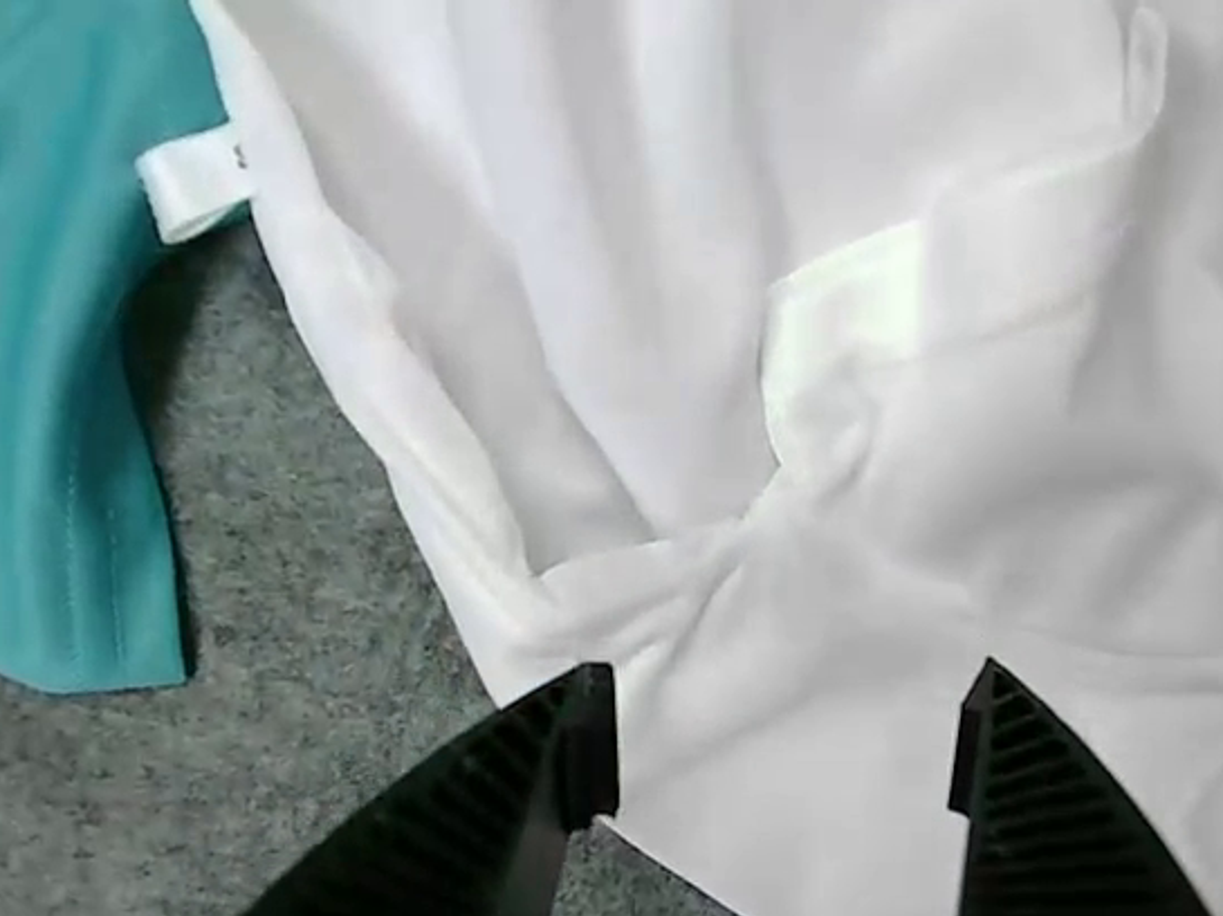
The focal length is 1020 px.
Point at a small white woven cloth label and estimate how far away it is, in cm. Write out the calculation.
Position in the image: (189, 185)
Opposite edges: (150, 200), (245, 168)
Apparent span = sqrt((245 - 150)^2 + (200 - 168)^2) = 100 px
True span: about 1.6 cm
Distance = focal length * true span / apparent span = 1020 * 1.6 / 100 = 16.3 cm
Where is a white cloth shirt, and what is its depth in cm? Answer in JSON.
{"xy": [905, 405], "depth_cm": 18.2}
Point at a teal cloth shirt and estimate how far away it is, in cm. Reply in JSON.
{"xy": [52, 337], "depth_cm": 16.8}
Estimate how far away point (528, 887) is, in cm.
10.2
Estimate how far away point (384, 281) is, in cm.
17.6
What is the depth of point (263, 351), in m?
0.179
